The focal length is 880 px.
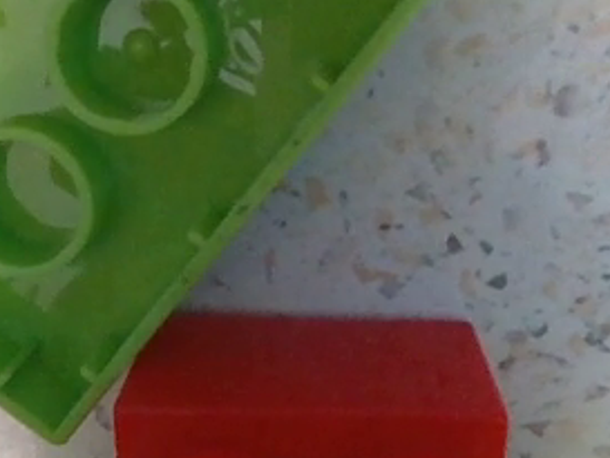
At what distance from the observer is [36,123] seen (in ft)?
0.243

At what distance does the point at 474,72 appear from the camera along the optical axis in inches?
3.14

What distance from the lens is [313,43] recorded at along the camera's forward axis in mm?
73

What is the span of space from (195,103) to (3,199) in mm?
21

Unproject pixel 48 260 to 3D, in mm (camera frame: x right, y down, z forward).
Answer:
(-23, 3, 77)

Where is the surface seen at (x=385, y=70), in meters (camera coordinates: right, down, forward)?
(0.007, -0.014, 0.080)

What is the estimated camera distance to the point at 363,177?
8.3cm

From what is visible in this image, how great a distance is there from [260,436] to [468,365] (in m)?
0.020

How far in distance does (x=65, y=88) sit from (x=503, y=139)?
1.55 inches

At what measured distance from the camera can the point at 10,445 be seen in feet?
0.309

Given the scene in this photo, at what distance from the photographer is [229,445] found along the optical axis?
0.233 ft

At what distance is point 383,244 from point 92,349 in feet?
0.096

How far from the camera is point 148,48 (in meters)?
0.074

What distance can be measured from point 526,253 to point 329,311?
20 millimetres

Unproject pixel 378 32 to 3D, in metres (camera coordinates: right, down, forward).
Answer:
(0.006, -0.015, 0.066)

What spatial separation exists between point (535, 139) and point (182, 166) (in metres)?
0.032

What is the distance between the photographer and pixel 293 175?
8.3cm

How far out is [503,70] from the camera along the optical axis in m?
0.080
